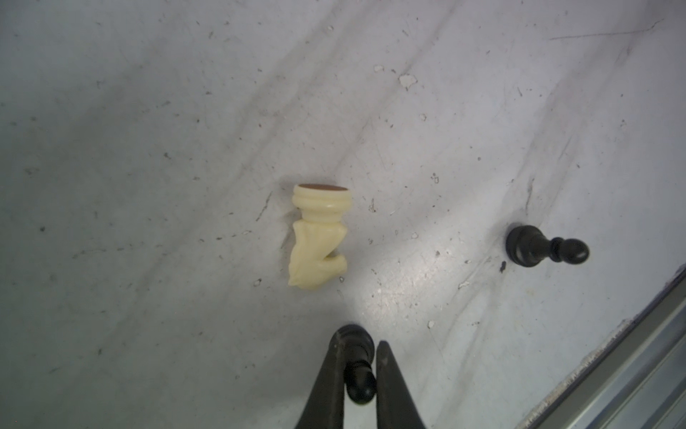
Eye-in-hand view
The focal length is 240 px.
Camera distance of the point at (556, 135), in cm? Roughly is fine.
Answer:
Approximately 14 centimetres
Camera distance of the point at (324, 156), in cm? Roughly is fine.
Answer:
Approximately 11 centimetres
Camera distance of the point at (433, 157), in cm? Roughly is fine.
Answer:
Approximately 12 centimetres
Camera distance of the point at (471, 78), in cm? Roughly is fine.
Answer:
Approximately 12 centimetres
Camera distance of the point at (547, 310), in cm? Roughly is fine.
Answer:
Approximately 14 centimetres
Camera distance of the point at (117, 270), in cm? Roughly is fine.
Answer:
Approximately 9 centimetres
